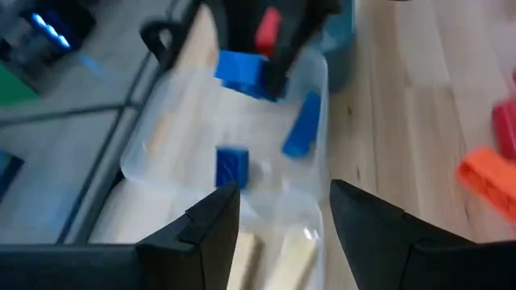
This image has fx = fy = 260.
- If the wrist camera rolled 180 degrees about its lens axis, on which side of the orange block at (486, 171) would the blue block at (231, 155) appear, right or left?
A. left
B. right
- B. right
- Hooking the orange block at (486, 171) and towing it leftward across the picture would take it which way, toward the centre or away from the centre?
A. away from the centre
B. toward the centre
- B. toward the centre
